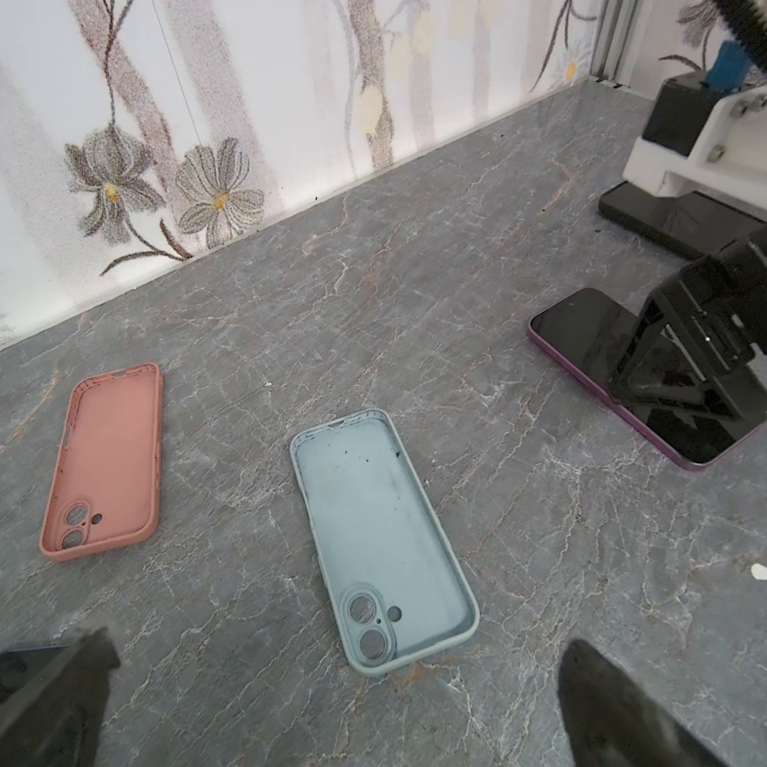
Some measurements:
### Would turning the camera left swing it away from or toward the pink case at pixel x=100, y=514?
Toward

### Sharing only one half of the picture, right or left, which half would mostly show the pink case at pixel x=100, y=514?
Left

